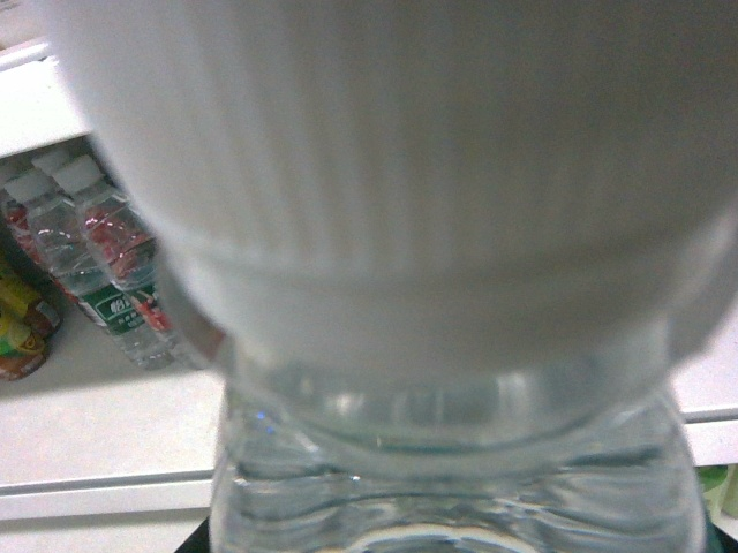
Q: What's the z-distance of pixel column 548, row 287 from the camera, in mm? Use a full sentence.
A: The z-distance from the camera to pixel column 548, row 287 is 200 millimetres.
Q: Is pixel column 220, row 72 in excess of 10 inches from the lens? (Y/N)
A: N
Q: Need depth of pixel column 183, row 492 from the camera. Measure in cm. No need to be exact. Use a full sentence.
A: The distance from the camera to pixel column 183, row 492 is 38 centimetres.
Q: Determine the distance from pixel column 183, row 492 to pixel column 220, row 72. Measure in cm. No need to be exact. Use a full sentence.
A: The 3D distance between pixel column 183, row 492 and pixel column 220, row 72 comes to 35 centimetres.
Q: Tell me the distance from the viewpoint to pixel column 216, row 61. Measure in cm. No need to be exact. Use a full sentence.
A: Relative to the camera, pixel column 216, row 61 sits at a depth of 17 centimetres.
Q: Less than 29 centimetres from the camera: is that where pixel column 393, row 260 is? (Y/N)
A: Y
